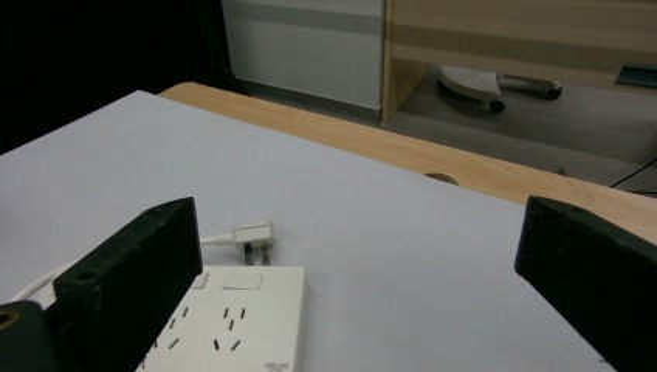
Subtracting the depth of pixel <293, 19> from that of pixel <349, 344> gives -122 centimetres.
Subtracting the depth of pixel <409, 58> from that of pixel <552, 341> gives -113 centimetres.
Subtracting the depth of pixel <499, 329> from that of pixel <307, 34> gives 123 centimetres.
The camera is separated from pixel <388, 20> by 131 centimetres.
